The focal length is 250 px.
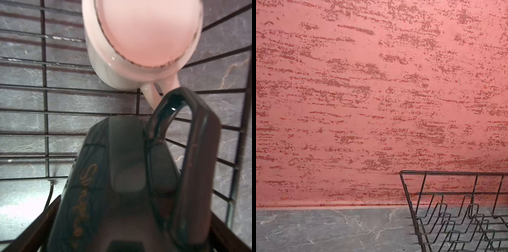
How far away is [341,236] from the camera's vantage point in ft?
1.796

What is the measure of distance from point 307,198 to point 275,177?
8.8 cm

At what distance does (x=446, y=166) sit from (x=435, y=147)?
0.229 feet

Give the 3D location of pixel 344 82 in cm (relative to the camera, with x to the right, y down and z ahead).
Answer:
(-7.1, -7.8, 52.8)

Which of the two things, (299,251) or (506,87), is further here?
(506,87)

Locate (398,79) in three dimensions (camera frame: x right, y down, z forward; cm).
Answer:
(3.8, -8.8, 53.7)

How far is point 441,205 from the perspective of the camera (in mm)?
655

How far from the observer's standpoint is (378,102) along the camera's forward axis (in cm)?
55.2

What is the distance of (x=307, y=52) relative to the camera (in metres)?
0.500

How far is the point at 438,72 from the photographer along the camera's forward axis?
539mm

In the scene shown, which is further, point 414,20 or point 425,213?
point 425,213

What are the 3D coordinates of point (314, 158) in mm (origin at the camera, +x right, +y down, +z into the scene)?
(-147, 72, 591)

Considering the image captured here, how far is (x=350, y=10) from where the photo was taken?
1.571 ft

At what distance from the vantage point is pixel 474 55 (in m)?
0.534

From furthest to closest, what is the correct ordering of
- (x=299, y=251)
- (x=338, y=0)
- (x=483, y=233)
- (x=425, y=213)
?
(x=425, y=213) → (x=483, y=233) → (x=299, y=251) → (x=338, y=0)

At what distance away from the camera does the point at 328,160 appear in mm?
597

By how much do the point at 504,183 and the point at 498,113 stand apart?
225 mm

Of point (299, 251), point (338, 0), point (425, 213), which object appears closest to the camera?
point (338, 0)

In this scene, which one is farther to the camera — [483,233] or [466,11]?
[483,233]

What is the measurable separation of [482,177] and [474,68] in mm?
295

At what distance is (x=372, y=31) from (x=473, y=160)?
1.285 feet

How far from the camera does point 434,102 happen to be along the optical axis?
568 mm

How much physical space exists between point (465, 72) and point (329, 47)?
0.281 meters
